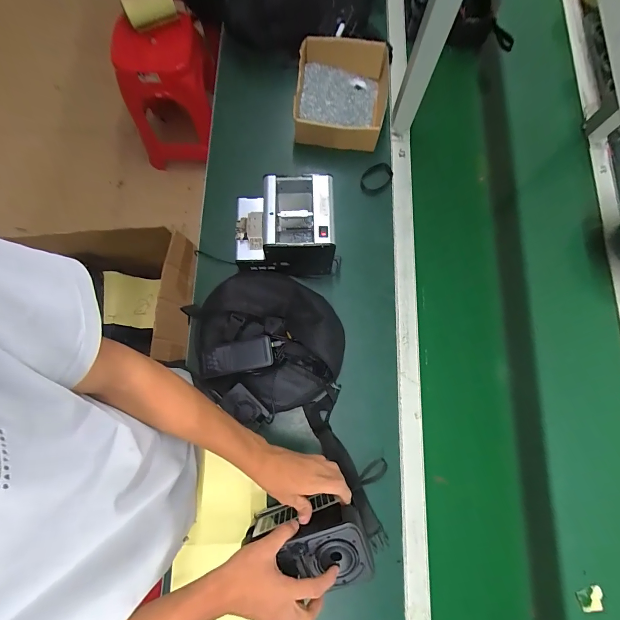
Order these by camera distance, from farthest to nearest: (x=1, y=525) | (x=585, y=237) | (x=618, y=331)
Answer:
(x=585, y=237) → (x=618, y=331) → (x=1, y=525)

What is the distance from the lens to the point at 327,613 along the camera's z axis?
0.56 metres

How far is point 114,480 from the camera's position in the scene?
30.8 centimetres

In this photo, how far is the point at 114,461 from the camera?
0.31m

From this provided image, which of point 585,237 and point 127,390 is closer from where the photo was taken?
point 127,390

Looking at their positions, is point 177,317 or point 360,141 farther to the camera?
point 177,317

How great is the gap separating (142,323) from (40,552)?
0.83 metres

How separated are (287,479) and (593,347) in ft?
2.15

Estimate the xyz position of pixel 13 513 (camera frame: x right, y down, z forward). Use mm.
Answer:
(-184, 126, 210)

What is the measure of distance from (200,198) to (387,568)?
4.897 ft

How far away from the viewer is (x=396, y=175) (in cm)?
70.7

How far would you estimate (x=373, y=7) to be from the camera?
0.77m

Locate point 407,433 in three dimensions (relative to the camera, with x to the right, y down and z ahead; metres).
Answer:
(0.176, 0.223, 0.610)

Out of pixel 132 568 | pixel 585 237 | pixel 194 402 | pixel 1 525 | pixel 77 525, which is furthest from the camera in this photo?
pixel 585 237

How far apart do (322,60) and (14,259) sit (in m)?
0.76

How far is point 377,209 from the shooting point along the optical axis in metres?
0.69

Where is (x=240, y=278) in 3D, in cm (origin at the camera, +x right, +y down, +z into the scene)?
(-12.8, -5.9, 62.4)

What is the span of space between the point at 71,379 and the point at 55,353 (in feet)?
0.11

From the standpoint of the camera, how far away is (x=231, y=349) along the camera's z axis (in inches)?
22.90

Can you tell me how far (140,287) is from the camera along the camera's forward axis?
101.4 cm

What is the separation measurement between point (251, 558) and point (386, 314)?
1.458ft

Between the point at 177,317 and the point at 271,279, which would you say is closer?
the point at 271,279

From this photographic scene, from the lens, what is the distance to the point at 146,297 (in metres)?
1.01
